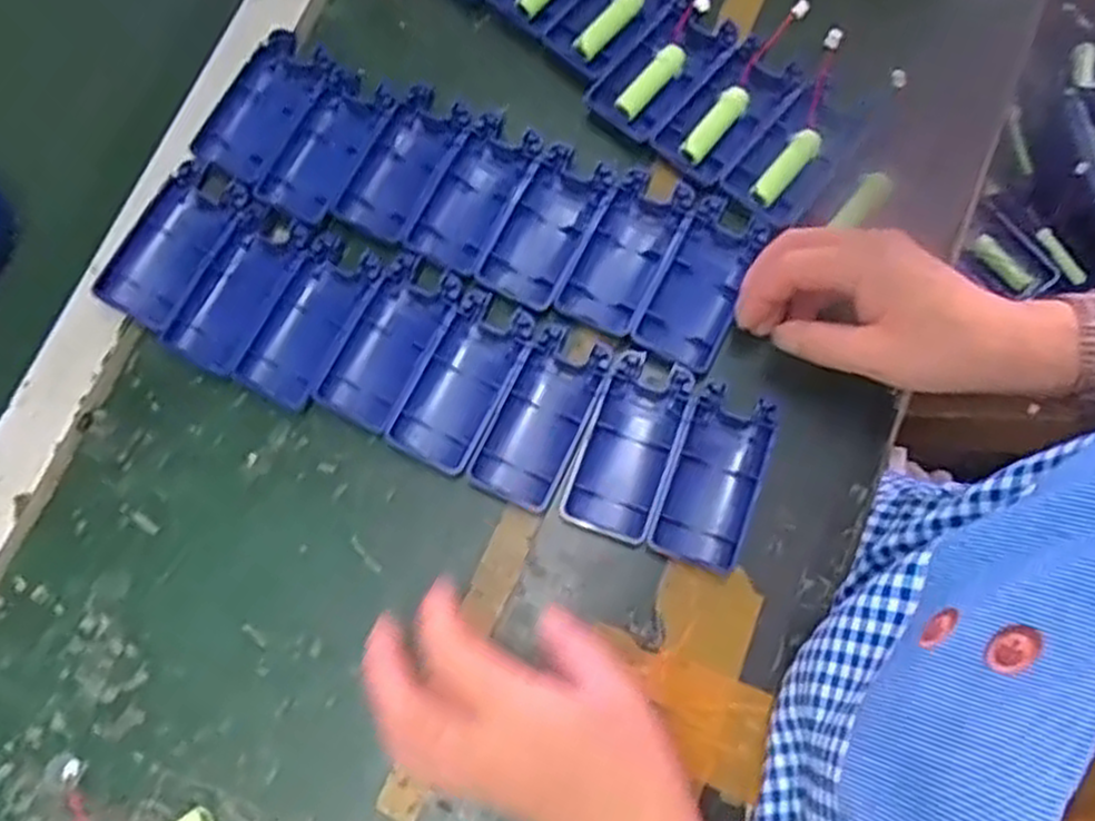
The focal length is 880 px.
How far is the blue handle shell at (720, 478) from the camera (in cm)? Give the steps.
Edges: (725, 385), (667, 556)
Real size ≈ 9.2 cm
Size in pixels = √((725 − 667)² + (556 − 385)²) = 181 px
Depth = focal length × real size ÷ size in pixels = 880 × 9.2 ÷ 181 = 44.7 cm
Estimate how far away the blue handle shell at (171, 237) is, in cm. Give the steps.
Edges: (221, 172), (126, 313)
Real size ≈ 9.5 cm
Size in pixels = √((221 − 126)² + (313 − 172)²) = 170 px
Depth = focal length × real size ÷ size in pixels = 880 × 9.5 ÷ 170 = 49.2 cm
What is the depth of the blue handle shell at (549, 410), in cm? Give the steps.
Edges: (598, 340), (517, 506)
Real size ≈ 9.6 cm
Size in pixels = √((598 − 517)² + (506 − 340)²) = 185 px
Depth = focal length × real size ÷ size in pixels = 880 × 9.6 ÷ 185 = 45.7 cm
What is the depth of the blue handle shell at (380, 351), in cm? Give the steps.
Edges: (456, 277), (366, 430)
Real size ≈ 9.6 cm
Size in pixels = √((456 − 366)² + (430 − 277)²) = 178 px
Depth = focal length × real size ÷ size in pixels = 880 × 9.6 ÷ 178 = 47.5 cm
